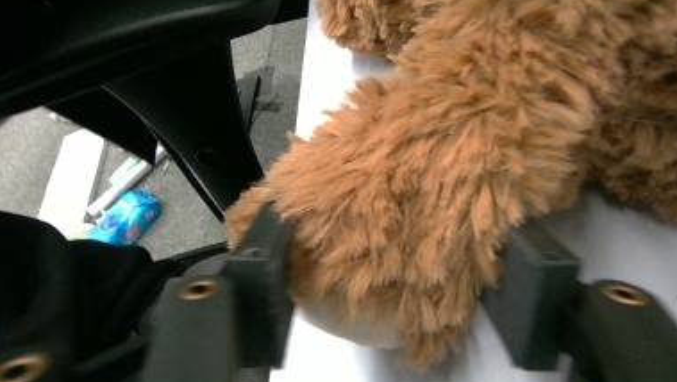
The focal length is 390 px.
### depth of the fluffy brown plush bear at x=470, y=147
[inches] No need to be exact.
roughly 3 in

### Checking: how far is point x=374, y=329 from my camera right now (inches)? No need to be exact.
roughly 3 in

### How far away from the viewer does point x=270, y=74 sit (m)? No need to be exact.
roughly 1.36 m

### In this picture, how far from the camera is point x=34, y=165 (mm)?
roughly 1573 mm

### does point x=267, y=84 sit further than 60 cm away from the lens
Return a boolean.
true

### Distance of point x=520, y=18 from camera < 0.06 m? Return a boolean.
false

